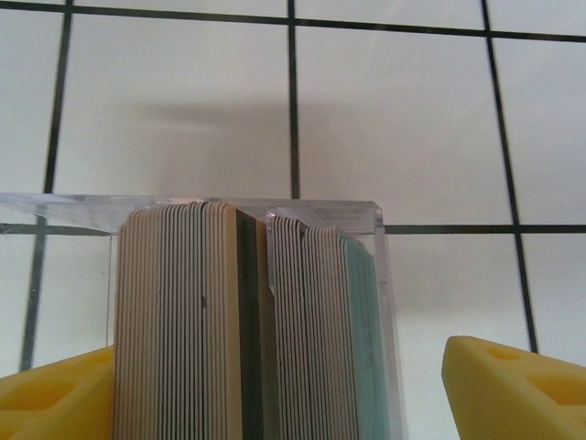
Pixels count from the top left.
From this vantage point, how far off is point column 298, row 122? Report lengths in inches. ~6.3 in
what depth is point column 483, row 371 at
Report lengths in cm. ~7.5 cm
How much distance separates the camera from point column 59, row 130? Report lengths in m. ~0.148 m
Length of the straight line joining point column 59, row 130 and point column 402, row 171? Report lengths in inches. ~5.8 in
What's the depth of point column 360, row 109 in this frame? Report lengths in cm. ~16.4 cm
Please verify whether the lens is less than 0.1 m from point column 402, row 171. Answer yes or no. no
